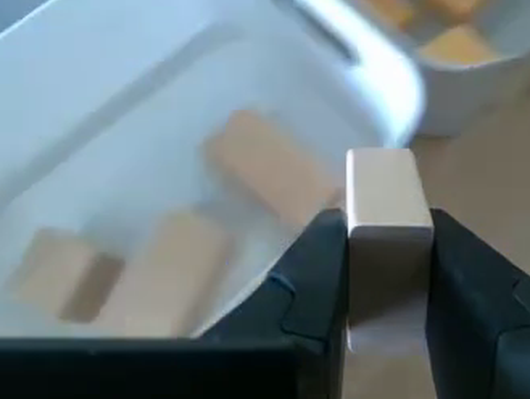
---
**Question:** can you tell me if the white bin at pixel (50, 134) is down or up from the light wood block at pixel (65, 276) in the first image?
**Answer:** Up

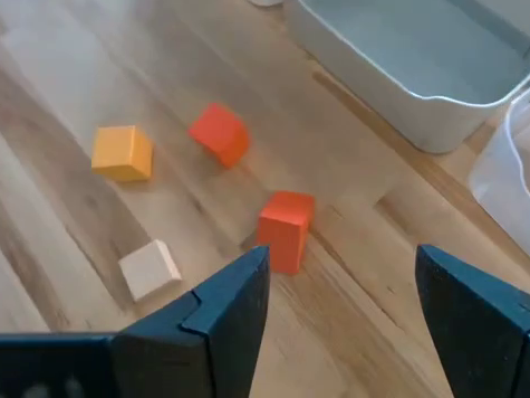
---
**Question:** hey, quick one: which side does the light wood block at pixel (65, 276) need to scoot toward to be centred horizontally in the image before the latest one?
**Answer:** Right

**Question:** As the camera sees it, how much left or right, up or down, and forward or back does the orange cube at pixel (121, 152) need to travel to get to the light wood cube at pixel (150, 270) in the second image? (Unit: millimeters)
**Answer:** Right: 24 mm / down: 80 mm / back: 9 mm

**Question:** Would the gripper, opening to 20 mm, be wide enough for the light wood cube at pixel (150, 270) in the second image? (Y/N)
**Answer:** N

